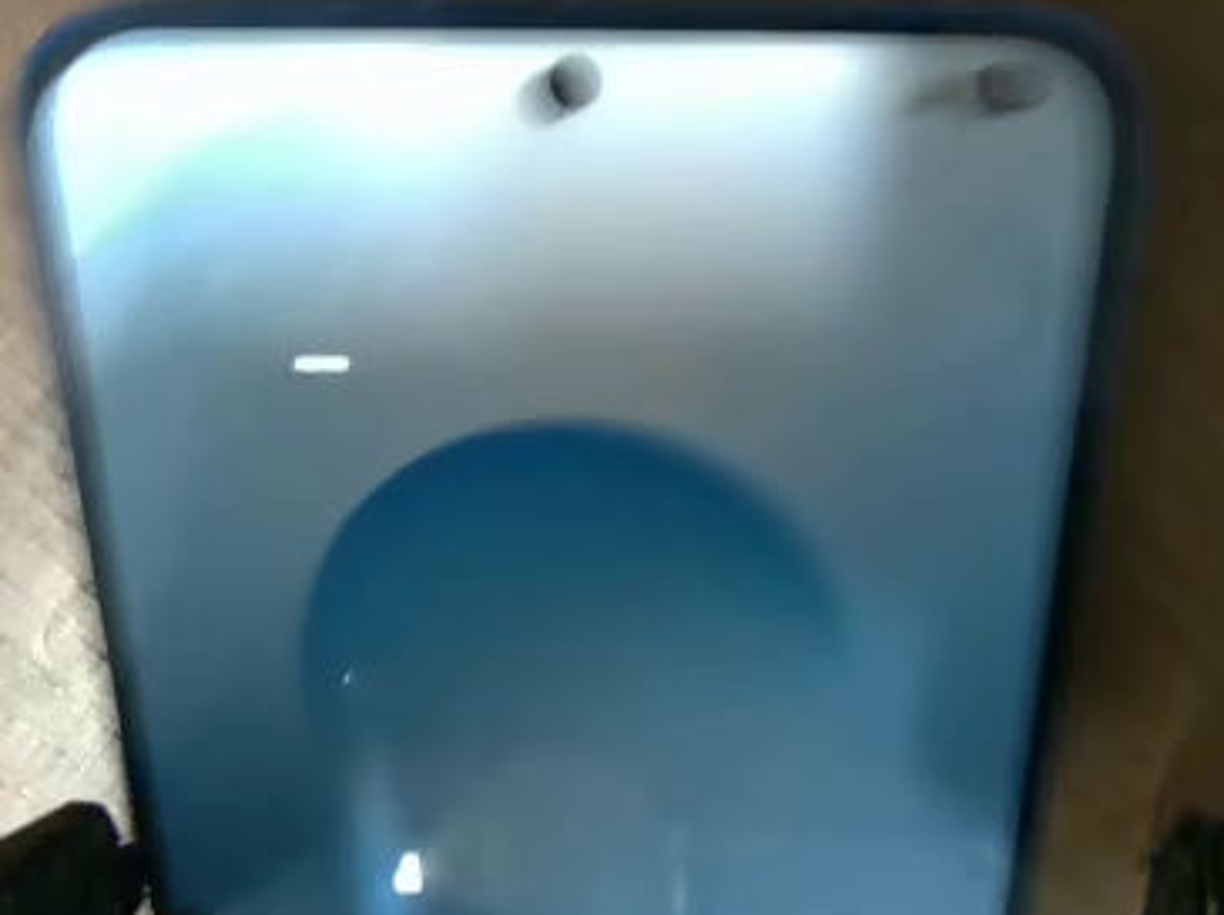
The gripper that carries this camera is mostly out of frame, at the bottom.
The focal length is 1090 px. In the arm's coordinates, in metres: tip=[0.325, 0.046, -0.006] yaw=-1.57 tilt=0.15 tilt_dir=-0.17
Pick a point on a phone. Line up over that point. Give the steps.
Phone: pixel (588, 303)
Going straight down, the gripper lands at: (641, 859)
Offset right in the picture ≈ -0.005 m
Offset up in the picture ≈ 0.049 m
Picture right, in the arm's axes = (cos(yaw), sin(yaw)) = (cos(-1.57), sin(-1.57)) = (0.001, -1.000)
Picture up, in the arm's axes = (-sin(yaw), cos(yaw)) = (1.000, 0.001)
Move = offset right * picture right + offset up * picture up = -0.005 * (0.001, -1.000) + 0.049 * (1.000, 0.001) = (0.049, 0.005) m
Target = tip + move = (0.325, 0.046) + (0.049, 0.005) = (0.374, 0.051) m
Length of the move = sqrt(0.049^2 + 0.005^2) = 0.049 m
Lined up already (within 0.02 m)? 0.049 >= 0.02, so no
